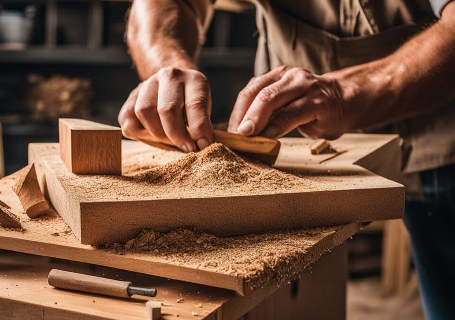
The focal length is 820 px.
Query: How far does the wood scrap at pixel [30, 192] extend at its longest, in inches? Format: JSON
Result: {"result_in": 2.5}
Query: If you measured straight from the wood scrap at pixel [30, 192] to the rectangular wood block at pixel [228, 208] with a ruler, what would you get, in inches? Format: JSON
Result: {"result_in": 10.2}
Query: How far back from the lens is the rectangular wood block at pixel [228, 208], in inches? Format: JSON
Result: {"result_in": 38.0}
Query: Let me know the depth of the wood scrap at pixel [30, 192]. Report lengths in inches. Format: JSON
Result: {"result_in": 40.7}
